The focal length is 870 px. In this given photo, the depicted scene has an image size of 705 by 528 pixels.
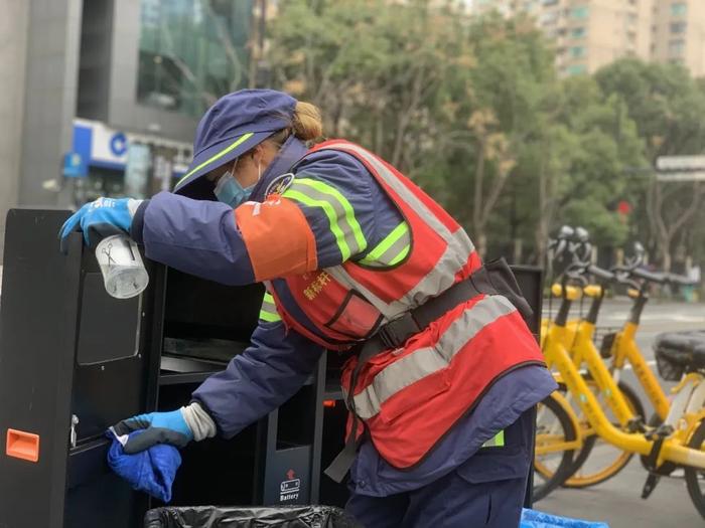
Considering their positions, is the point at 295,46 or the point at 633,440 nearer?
the point at 633,440

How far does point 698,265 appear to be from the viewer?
10398 millimetres

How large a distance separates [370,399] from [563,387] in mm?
2999

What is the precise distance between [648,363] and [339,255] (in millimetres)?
3776

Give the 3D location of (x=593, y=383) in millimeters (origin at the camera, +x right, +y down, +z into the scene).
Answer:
(1328, 660, 4766)

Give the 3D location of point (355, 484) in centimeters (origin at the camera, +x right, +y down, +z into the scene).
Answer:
(1, 51, 200)

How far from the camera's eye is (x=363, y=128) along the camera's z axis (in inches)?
964

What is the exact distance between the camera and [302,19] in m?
22.0

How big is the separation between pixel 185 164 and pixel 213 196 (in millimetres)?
25681

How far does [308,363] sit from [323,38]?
20747 millimetres

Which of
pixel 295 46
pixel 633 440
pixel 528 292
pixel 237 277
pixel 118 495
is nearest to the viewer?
pixel 237 277

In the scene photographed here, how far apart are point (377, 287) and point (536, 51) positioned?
2678 centimetres

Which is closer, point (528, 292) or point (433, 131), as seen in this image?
point (528, 292)

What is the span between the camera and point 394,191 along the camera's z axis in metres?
1.81

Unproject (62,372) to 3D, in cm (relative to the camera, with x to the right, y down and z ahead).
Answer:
(-62, 23, 184)

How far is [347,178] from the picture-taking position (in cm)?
174

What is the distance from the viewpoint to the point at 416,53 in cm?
2283

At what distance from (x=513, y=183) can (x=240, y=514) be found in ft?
90.1

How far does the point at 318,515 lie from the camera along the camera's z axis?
209 centimetres

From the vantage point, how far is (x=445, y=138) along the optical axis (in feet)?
82.5

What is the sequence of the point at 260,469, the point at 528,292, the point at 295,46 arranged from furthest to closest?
1. the point at 295,46
2. the point at 528,292
3. the point at 260,469

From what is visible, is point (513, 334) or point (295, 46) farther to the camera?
point (295, 46)

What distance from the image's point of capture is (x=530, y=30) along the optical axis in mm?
26734
